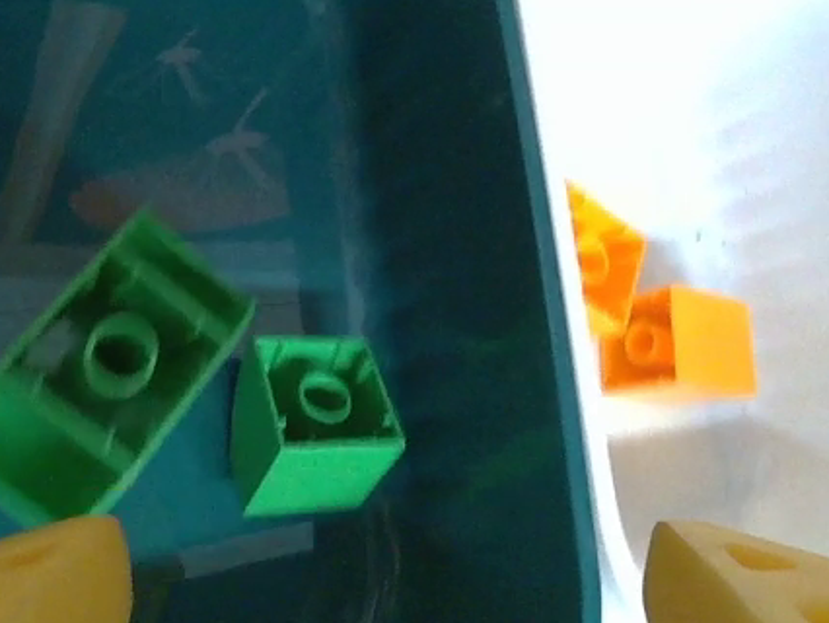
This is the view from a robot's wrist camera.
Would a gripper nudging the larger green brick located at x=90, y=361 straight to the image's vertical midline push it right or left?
Right
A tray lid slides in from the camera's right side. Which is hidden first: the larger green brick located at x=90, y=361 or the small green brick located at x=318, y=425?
The small green brick
